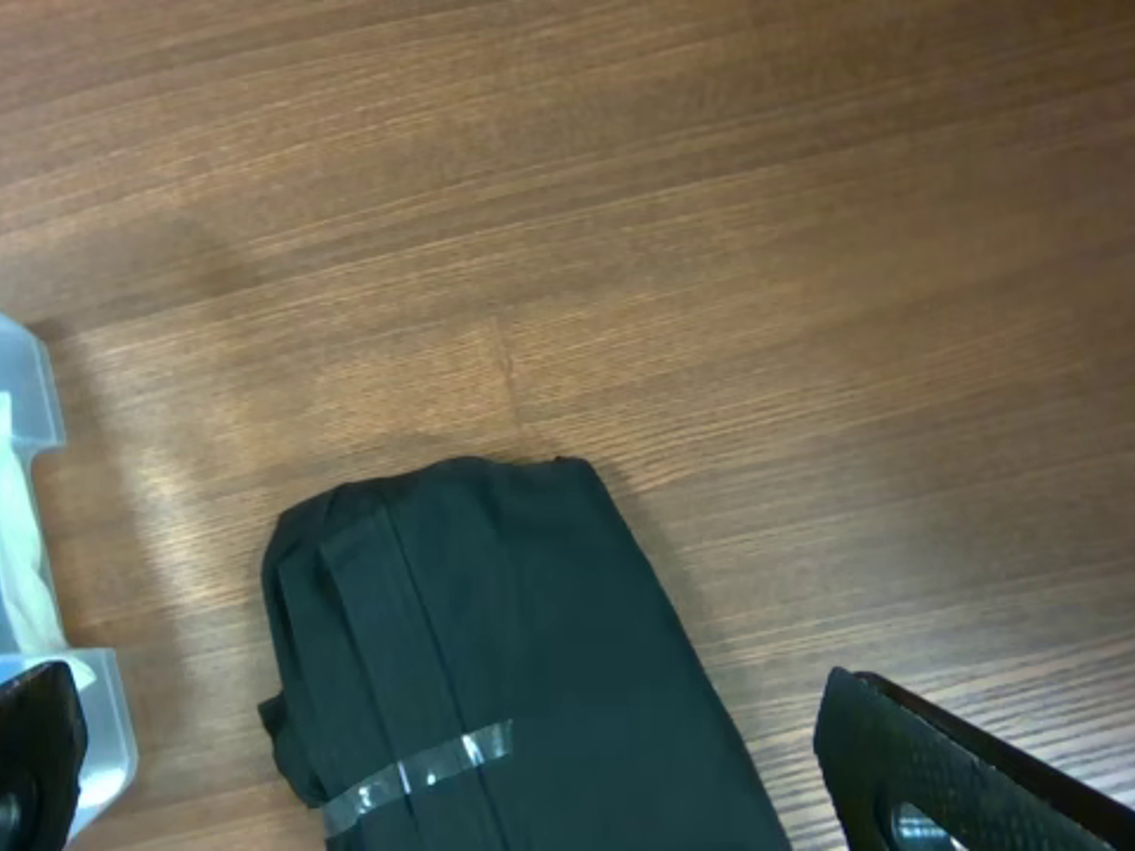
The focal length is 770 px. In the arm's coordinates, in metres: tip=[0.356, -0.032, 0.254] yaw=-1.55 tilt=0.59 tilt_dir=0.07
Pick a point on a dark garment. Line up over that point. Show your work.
Dark garment: pixel (467, 603)
Going straight down, the gripper lands at: (490, 595)
Error right in the image: about -0.009 m
Error up in the image: about -0.004 m
Image right, in the arm's axes = (cos(yaw), sin(yaw)) = (cos(-1.55), sin(-1.55)) = (0.021, -1.000)
Image up, in the arm's axes = (-sin(yaw), cos(yaw)) = (1.000, 0.021)
Move = error right * image right + error up * image up = -0.009 * (0.021, -1.000) + (-0.004) * (1.000, 0.021) = (-0.004, 0.009) m
Target = tip + move = (0.356, -0.032) + (-0.004, 0.009) = (0.352, -0.023) m
Length of the move = sqrt((-0.004)^2 + 0.009^2) = 0.010 m
Lined up to begin with (within 0.02 m)? 0.010 < 0.02, so yes
